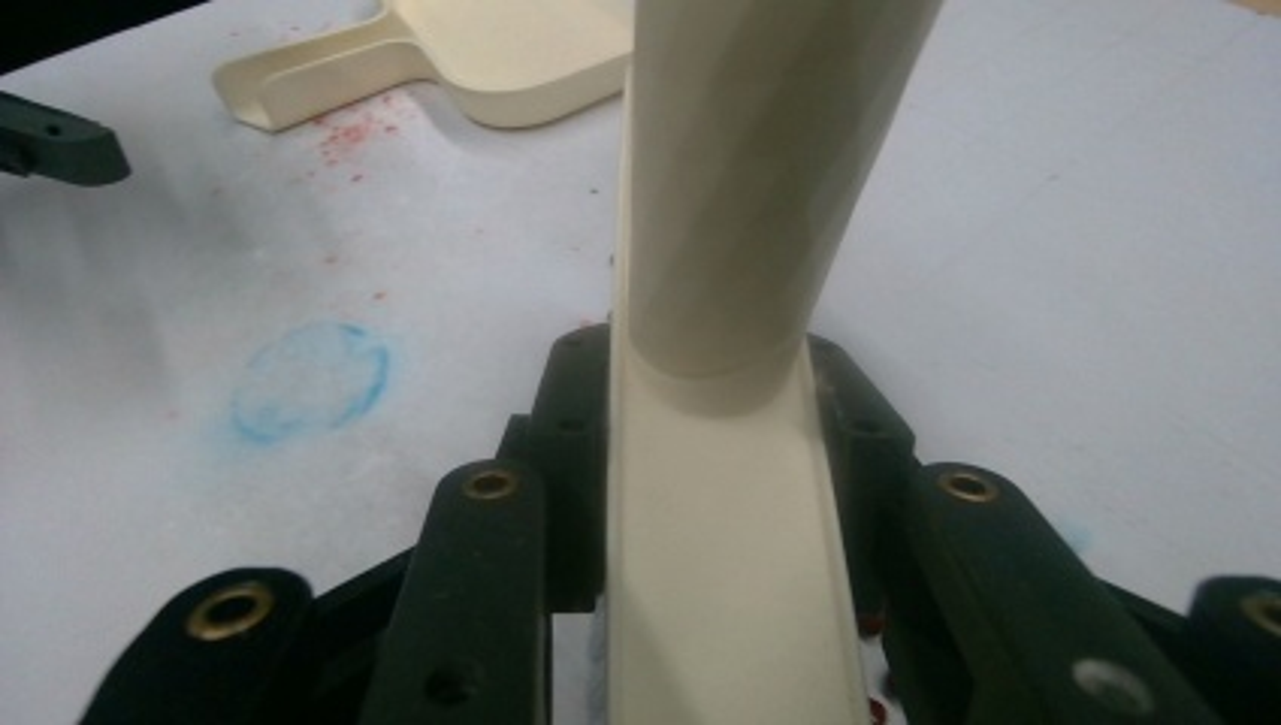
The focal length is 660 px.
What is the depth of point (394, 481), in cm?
17.8
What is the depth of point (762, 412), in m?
0.09
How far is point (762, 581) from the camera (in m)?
0.07
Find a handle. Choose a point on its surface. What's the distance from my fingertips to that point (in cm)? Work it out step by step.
Where the fingertips would meet: pixel (691, 400), depth ≈ 11.2 cm
Handle: pixel (285, 83), depth ≈ 27.2 cm
Ahead = object depth - fingertip depth = 27.2 - 11.2 = 16.0 cm
Right of the fingertips ≈ -15.6 cm
Down from the fingertips ≈ -12.3 cm
Total distance = √(ahead² + right² + down²) = √(16.0² + (-15.6)² + (-12.3)²) = 25.5 cm
